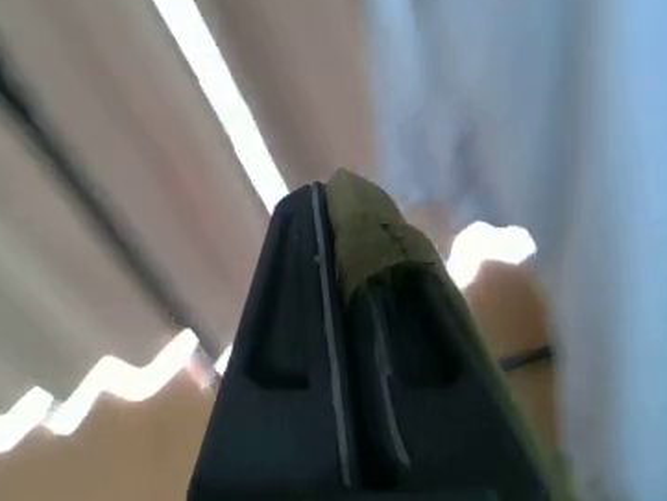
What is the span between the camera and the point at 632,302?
371 millimetres

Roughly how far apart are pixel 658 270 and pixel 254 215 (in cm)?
70.6

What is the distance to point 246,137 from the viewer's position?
0.856 metres

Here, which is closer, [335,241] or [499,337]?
[335,241]

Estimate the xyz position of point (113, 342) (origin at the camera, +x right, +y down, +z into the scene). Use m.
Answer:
(-0.432, 0.182, 1.162)

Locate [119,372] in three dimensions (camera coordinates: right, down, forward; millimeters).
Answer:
(-444, 253, 1227)

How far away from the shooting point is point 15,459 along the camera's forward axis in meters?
1.226

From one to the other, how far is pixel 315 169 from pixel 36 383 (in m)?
0.755

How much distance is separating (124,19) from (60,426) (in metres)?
0.898

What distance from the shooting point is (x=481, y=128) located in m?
0.494

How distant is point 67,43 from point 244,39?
0.229m

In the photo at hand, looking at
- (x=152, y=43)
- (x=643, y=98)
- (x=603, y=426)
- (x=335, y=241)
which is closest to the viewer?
(x=335, y=241)

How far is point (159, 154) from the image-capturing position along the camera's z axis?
89.0cm

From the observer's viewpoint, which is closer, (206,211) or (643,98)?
(643,98)

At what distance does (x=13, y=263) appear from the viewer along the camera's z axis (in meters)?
0.971

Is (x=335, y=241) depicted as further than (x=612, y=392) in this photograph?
No

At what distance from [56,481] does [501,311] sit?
91.0cm

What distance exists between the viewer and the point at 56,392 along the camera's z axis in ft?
4.092

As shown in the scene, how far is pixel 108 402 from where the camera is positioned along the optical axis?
1245 mm

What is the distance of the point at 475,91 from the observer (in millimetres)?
476

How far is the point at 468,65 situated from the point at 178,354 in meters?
0.935

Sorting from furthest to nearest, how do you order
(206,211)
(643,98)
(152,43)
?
(206,211) > (152,43) > (643,98)

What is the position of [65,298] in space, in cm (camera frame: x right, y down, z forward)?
(-48.2, 8.7, 105.4)
